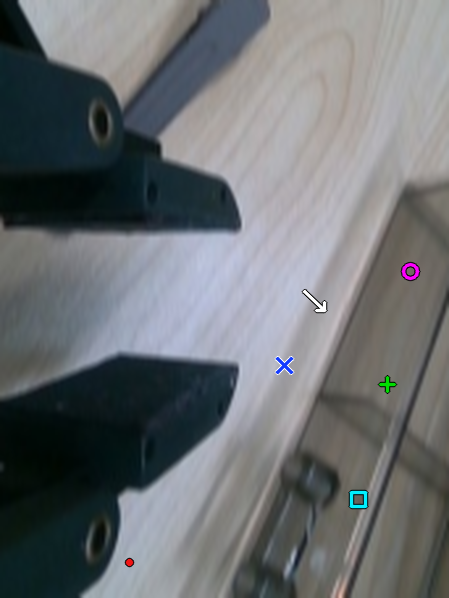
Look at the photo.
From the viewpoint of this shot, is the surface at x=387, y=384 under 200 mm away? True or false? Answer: true
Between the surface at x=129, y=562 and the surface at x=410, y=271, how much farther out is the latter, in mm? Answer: The surface at x=410, y=271 is 34 mm farther back.
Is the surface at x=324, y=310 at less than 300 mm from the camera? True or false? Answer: true
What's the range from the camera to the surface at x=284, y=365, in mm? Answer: Maybe 152 mm.
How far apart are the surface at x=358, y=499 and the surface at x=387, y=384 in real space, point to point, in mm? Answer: roughly 29 mm
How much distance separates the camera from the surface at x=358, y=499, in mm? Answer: Approximately 128 mm.
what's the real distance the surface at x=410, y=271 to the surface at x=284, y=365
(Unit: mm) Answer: The distance is about 44 mm.
